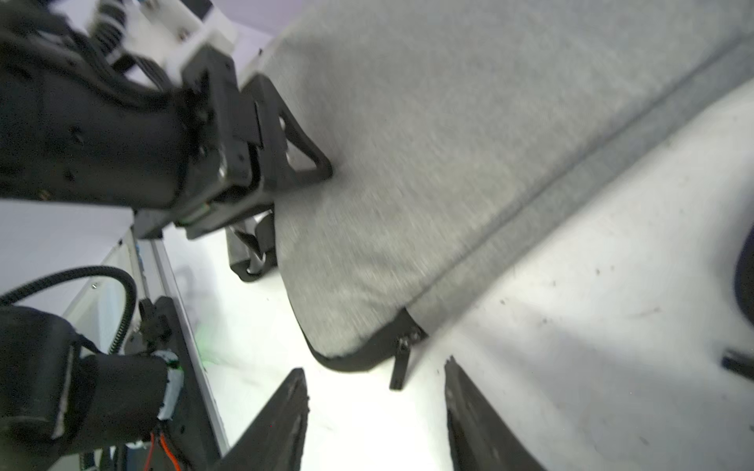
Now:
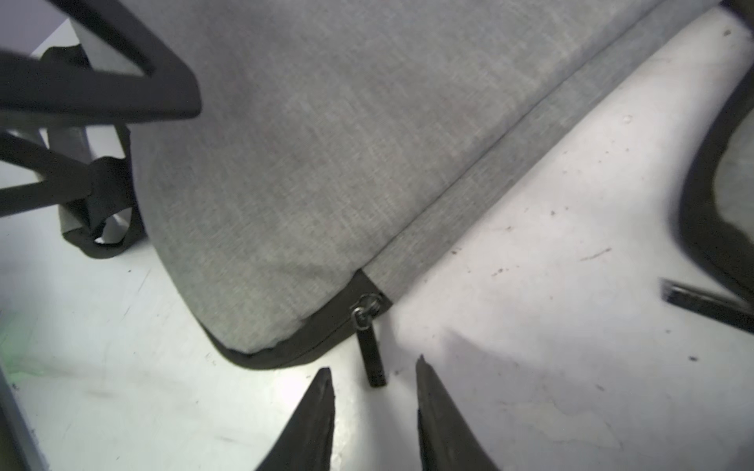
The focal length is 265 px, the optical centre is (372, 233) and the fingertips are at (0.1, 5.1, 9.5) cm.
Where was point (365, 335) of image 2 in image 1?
[401, 357]
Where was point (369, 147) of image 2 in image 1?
[412, 221]
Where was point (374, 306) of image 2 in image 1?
[414, 336]
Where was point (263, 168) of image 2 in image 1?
[348, 235]
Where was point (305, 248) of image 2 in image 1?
[367, 287]
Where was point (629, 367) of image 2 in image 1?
[678, 427]
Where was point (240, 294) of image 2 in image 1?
[325, 313]
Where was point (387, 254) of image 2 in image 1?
[424, 298]
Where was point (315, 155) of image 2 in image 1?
[378, 227]
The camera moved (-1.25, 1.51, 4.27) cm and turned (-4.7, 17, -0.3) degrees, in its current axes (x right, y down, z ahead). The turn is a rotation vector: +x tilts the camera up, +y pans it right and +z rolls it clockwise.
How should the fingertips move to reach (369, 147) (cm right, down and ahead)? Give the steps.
Match in image 1: (412, 221)
Lens distortion: small
With the camera's turn undone = (412, 221) rotated by (4.7, -17, 0.3) degrees = (333, 199)
Disparity in y = 199 - 147 = 52 px
Pixels from centre = 199 - 233 = -34 px
Depth = (focal length · move down - pixels from centre · move ahead) / disparity = (265 · 1.51 - (-34) · 4.27) / 52 = (400.15 - (-145.18)) / 52 = 545.33 / 52 = 10.5 cm
Right of the camera ≈ -0.1 cm
Down from the camera ≈ -3.2 cm
Offset = (right, down, depth) - fingertips = (-0.1, -3.2, 10.5) - (0.1, 5.1, 9.5) = (-0.2, -8.3, 1.0) cm
Would closing now pinch that exact spot? no
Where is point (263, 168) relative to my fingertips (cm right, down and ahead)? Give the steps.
Match in image 1: (348, 235)
Lens distortion: small, but non-square pixels can throw off triangulation
Depth ≈ 11.4 cm
Right of the camera ≈ -4.7 cm
Down from the camera ≈ -2.6 cm
Offset = (right, down, depth) - fingertips = (-4.7, -2.6, 11.4) - (0.1, 5.1, 9.5) = (-4.8, -7.7, 1.9) cm
Would closing now pinch that exact spot? no
